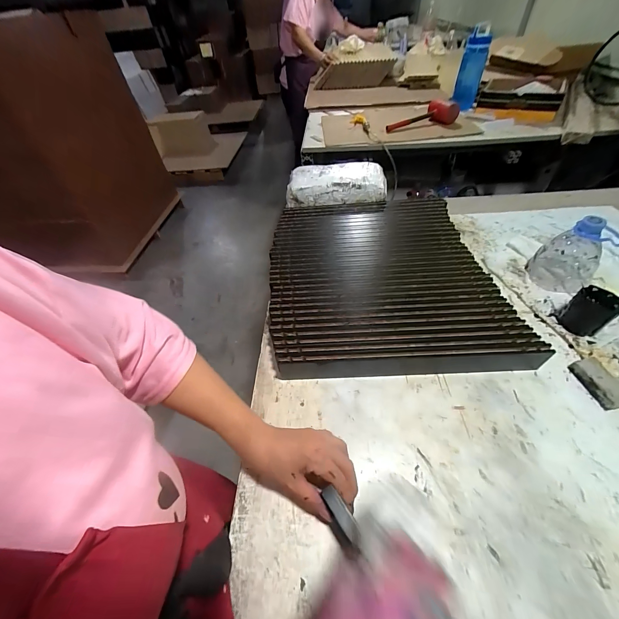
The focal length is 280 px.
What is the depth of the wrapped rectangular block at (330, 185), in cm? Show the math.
Endpoints: (286, 189), (387, 182)
Actual size: about 25.9 cm
Apparent size = sqrt((387 - 286)^2 + (189 - 182)^2) = 101 px
Distance = focal length * actual size / apparent size = 280 * 25.9 / 101 = 71.8 cm
